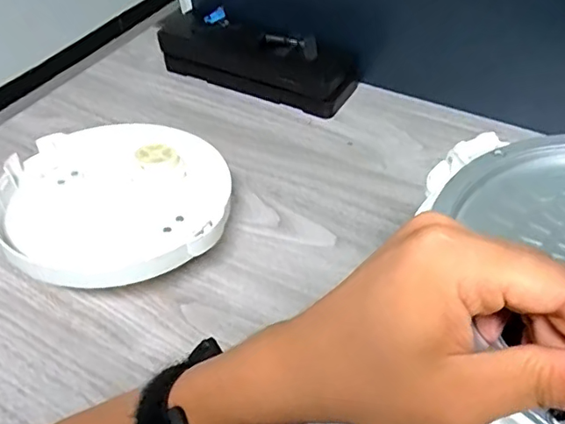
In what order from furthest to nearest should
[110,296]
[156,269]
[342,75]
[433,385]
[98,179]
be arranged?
[342,75], [98,179], [110,296], [156,269], [433,385]

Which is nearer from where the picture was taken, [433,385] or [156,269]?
[433,385]

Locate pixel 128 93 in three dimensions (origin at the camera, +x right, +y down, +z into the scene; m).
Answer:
(-0.190, -0.147, 0.674)

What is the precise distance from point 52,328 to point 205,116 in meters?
0.304

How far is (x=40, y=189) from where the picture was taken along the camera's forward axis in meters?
0.513

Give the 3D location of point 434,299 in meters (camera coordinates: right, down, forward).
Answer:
(0.048, 0.028, 0.173)

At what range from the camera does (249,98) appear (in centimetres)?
65.2

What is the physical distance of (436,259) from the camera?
17.5cm

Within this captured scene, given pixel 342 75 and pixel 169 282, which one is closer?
pixel 169 282

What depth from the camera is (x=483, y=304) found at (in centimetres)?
17.4

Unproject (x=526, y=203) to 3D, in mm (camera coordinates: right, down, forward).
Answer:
(125, -4, 279)

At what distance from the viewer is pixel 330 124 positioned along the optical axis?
0.628 meters

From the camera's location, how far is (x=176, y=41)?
0.671 m

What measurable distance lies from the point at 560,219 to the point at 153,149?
0.357 meters

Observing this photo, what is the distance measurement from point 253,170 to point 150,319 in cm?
19.7

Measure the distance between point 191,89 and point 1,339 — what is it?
0.371 metres

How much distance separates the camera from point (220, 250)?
19.46 inches

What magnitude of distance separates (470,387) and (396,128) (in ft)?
1.564

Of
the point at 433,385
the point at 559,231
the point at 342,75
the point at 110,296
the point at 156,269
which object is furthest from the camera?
the point at 342,75

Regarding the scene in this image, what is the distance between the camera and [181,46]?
67.5cm

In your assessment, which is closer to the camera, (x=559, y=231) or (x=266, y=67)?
(x=559, y=231)

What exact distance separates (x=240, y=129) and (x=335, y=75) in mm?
124

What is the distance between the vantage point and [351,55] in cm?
62.7
